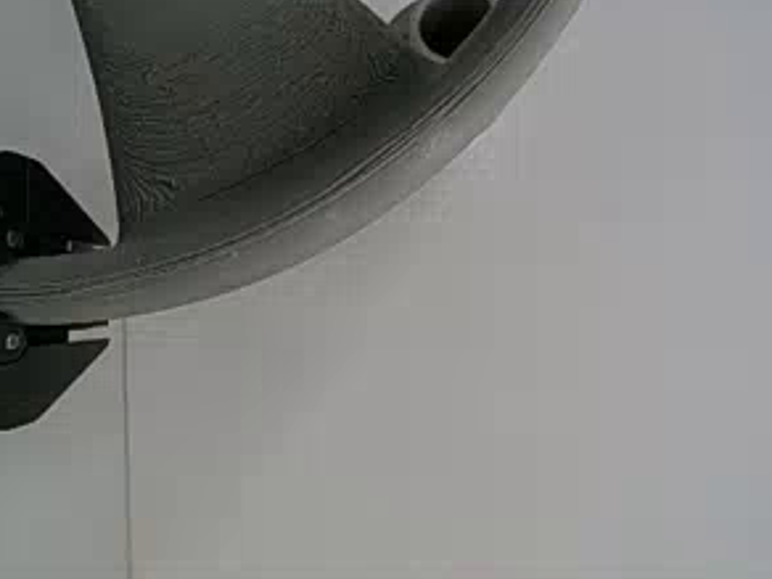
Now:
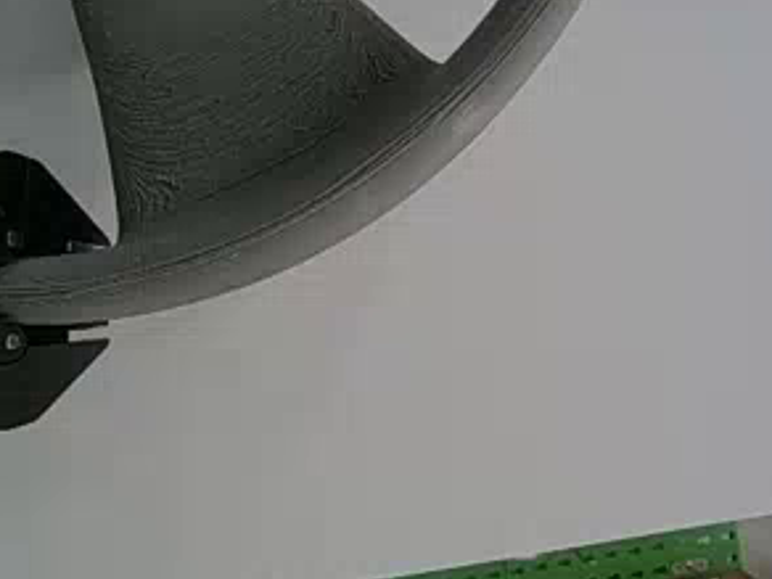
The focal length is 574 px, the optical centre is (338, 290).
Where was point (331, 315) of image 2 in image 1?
[543, 382]
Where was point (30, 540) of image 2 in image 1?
[284, 521]
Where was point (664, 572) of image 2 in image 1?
out of view
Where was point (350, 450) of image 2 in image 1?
[544, 490]
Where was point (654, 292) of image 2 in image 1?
out of view
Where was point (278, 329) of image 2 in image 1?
[500, 386]
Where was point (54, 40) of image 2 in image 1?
hidden
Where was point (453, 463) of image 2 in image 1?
[627, 514]
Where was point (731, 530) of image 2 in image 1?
out of view
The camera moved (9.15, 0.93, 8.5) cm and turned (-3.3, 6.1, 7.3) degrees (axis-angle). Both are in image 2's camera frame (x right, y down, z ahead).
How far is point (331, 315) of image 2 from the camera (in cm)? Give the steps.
Same point in image 1: (543, 382)
Lens distortion: small
With the camera's turn undone = (543, 382) rotated by (3.3, -6.1, -7.3) degrees = (483, 324)
Disparity in x = 483 - 331 = 152 px
Pixels from centre = 483 - 338 = 145 px
Depth = (focal length * move right - pixels from centre * move ahead) / disparity = (574 * 9.15 - 145 * 8.5) / 152 = (5252.1 - 1232.5) / 152 = 4019.6 / 152 = 26.4 cm
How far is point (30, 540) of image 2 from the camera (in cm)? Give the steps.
Same point in image 1: (284, 521)
Lens distortion: small
With the camera's turn undone = (284, 521) rotated by (3.3, -6.1, -7.3) degrees = (251, 495)
Disparity in x = 251 - 30 = 221 px
Pixels from centre = 251 - 338 = -87 px
Depth = (focal length * move right - pixels from centre * move ahead) / disparity = (574 * 9.15 - (-87) * 8.5) / 221 = (5252.1 - (-739.5)) / 221 = 5991.6 / 221 = 27.1 cm
